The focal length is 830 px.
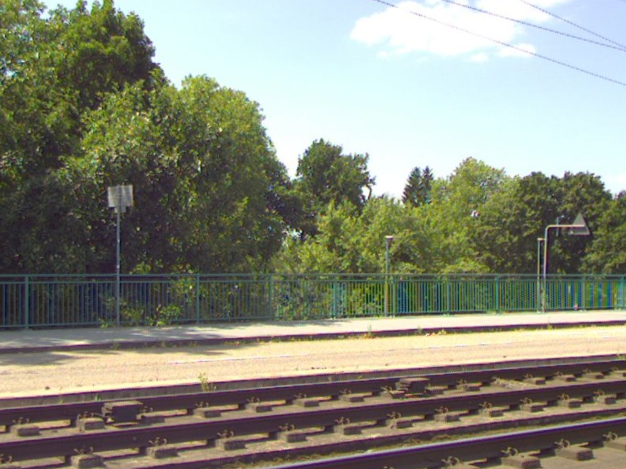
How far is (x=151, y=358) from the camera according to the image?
13.6m

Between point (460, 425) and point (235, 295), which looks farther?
point (235, 295)

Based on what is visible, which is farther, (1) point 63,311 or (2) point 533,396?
(1) point 63,311

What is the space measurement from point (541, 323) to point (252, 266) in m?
8.37

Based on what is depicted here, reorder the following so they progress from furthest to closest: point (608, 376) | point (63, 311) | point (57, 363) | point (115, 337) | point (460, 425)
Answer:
point (63, 311) → point (115, 337) → point (57, 363) → point (608, 376) → point (460, 425)

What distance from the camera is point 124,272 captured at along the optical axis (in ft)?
75.8

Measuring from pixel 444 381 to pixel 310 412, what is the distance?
143 inches

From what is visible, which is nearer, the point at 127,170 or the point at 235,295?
the point at 127,170

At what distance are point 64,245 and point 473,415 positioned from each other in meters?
15.2

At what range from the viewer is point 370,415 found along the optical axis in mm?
8319

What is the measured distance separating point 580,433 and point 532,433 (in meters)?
0.64

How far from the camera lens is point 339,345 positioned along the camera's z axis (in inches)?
643

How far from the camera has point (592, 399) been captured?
32.7ft

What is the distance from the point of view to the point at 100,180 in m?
22.3

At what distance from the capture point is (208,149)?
2492 cm

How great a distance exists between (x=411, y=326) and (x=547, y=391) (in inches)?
484

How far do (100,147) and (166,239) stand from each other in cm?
302

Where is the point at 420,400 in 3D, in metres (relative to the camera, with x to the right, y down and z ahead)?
(1.08, 1.66, 8.85)

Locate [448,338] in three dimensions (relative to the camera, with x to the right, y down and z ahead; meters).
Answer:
(2.82, 2.15, 18.27)

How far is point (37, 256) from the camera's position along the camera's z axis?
71.2ft

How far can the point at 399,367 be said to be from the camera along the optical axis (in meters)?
11.7

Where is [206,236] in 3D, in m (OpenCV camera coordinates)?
(-3.46, 0.07, 26.66)

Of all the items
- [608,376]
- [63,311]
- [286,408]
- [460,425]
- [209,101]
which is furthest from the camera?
[209,101]
